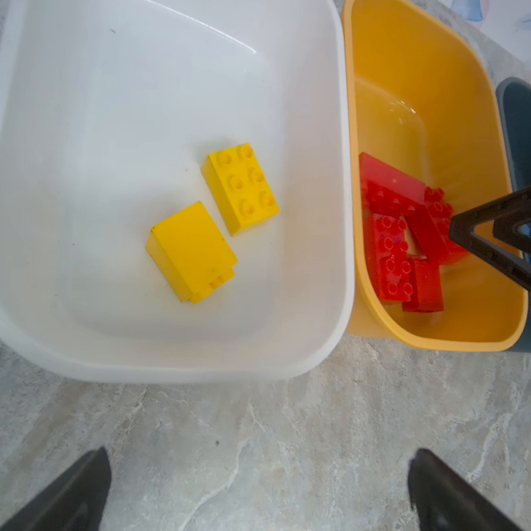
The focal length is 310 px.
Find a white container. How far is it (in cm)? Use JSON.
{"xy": [130, 86], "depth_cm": 20.1}
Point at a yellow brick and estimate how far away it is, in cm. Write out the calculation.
Location: (233, 173)
Endpoints: (214, 198), (264, 175)
Apparent size = √((264 - 214)² + (198 - 175)²) = 55 px
Physical size ≈ 3.5 cm
Distance = focal length × physical size / apparent size = 310 × 3.5 / 55 = 19.7 cm
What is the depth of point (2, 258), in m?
0.113
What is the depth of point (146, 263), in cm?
18.6
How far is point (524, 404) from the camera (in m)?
0.317
